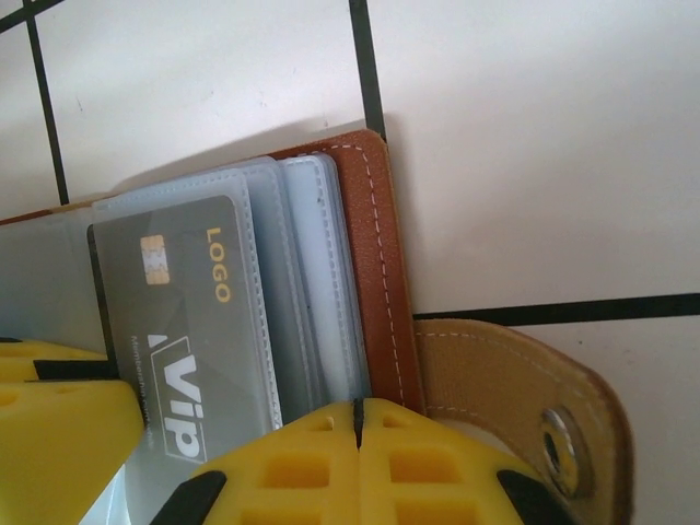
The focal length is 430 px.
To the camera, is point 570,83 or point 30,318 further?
point 30,318

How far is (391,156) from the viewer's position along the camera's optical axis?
0.297 ft

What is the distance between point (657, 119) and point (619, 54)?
0.013 meters

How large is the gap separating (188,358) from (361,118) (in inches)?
2.57

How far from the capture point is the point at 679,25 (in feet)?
0.231

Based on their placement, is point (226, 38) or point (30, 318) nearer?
point (226, 38)

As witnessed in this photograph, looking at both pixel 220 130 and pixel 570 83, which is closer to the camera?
pixel 570 83

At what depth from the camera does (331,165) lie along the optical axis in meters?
0.089

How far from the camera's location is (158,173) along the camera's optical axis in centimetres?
11.4

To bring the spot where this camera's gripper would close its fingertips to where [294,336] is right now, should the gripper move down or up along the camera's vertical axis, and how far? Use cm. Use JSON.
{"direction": "up", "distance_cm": 2.0}

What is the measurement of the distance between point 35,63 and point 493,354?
5.92 inches

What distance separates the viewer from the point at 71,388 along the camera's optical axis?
9.5 cm

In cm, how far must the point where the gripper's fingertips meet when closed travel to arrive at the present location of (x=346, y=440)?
2.1

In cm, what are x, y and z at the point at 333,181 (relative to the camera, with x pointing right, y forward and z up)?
(-0.3, 8.9, 1.8)

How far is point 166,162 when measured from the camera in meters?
0.113

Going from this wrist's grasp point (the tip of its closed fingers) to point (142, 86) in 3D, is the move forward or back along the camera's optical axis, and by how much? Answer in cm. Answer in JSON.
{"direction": "forward", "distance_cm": 2.0}

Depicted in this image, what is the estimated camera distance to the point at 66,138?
0.412 ft

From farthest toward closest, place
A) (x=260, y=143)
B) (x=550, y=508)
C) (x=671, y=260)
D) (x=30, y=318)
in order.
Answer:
1. (x=30, y=318)
2. (x=260, y=143)
3. (x=671, y=260)
4. (x=550, y=508)

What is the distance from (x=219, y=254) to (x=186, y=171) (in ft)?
0.112

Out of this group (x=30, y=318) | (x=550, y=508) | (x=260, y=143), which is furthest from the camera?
(x=30, y=318)

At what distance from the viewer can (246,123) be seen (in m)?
0.103

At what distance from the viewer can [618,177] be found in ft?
0.249

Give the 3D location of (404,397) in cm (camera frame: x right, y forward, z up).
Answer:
(1.1, 9.0, -2.7)

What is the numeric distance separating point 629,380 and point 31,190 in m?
0.167

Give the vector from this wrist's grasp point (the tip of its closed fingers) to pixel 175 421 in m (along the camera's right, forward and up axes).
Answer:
(-0.043, 0.009, -0.002)

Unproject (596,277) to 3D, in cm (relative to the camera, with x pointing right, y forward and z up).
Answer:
(4.5, 7.9, -0.2)

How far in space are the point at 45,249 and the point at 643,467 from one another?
157mm
